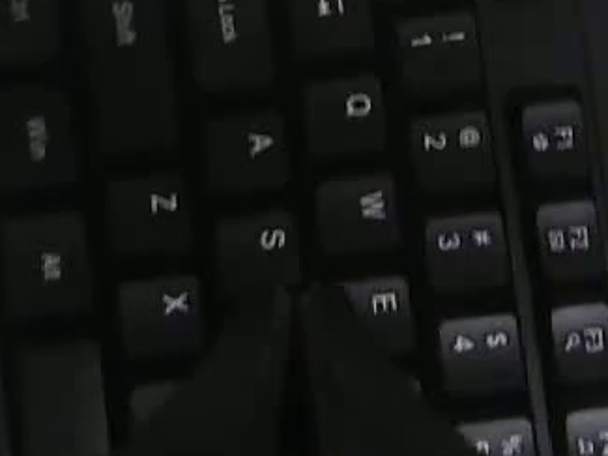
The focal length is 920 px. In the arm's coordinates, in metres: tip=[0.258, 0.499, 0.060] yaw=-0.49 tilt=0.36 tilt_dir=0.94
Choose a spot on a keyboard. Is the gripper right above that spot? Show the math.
Keyboard: pixel (373, 92)
Going straight down, the gripper lands at: (267, 312)
Gap right in the image ≈ 0.018 m
Gap up in the image ≈ 0.043 m
Image right, in the arm's axes = (cos(yaw), sin(yaw)) = (cos(-0.49), sin(-0.49)) = (0.882, -0.471)
Image up, in the arm's axes = (-sin(yaw), cos(yaw)) = (0.471, 0.882)
Move = gap right × image right + gap up × image up = 0.018 × (0.882, -0.471) + 0.043 × (0.471, 0.882) = (0.036, 0.029) m
Target = tip + move = (0.258, 0.499) + (0.036, 0.029) = (0.294, 0.528) m
Distance to move = √(0.036² + 0.029²) = 0.046 m
Lined up (within 0.02 m)? 0.046 ≥ 0.02, so no
